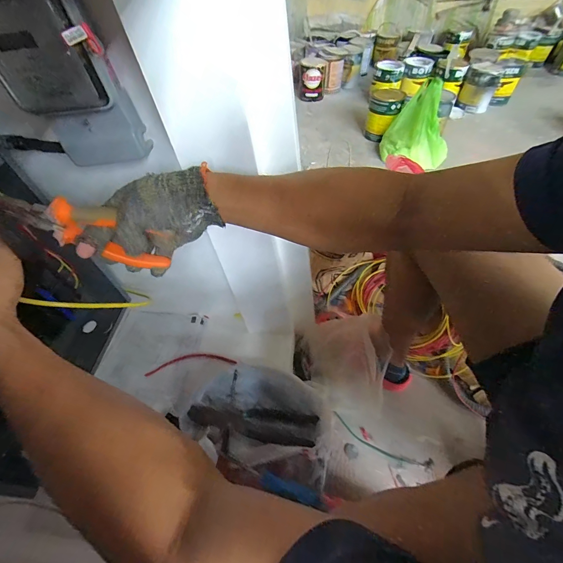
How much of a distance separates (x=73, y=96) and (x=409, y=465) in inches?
33.64

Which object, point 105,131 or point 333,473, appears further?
point 333,473

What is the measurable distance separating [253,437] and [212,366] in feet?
0.553

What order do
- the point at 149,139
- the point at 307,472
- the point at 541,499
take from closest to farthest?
1. the point at 541,499
2. the point at 149,139
3. the point at 307,472

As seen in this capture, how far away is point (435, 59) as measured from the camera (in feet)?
5.935

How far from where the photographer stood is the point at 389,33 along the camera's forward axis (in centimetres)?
213.0

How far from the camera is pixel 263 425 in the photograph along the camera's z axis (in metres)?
0.592

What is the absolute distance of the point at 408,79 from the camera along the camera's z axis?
178.4cm

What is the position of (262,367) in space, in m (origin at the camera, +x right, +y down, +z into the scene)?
(-0.042, 0.179, 0.664)

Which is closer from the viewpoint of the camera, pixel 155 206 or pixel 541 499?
pixel 541 499

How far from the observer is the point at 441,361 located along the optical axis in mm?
789

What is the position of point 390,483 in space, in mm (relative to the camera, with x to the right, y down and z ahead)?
(216, 403, 656)

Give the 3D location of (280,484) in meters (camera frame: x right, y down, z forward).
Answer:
(-0.003, 0.329, 0.529)

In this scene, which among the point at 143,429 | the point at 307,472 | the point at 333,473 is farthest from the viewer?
the point at 333,473

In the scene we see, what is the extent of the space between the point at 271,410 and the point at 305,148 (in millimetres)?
1314

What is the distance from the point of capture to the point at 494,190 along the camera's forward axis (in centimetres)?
27.6

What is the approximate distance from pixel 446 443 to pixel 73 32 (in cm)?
92.7

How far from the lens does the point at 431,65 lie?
70.54 inches

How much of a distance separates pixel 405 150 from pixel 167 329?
1.256 metres

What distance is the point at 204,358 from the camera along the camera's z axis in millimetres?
691

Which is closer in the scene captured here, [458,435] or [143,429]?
[143,429]

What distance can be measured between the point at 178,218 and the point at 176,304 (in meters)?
0.503

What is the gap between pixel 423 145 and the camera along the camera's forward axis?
4.414ft
